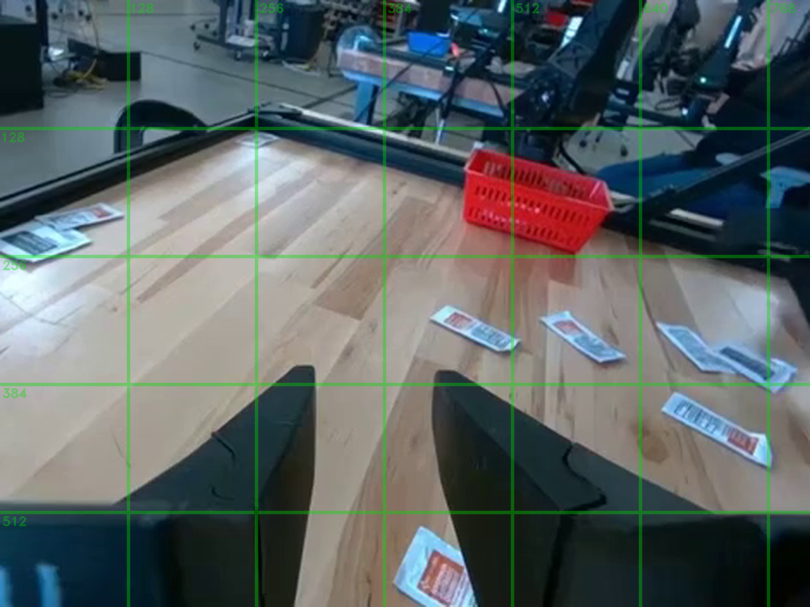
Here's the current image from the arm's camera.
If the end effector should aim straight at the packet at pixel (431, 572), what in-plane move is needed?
right 32 millimetres, down 137 millimetres
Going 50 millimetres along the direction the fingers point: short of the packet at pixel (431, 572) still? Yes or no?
yes
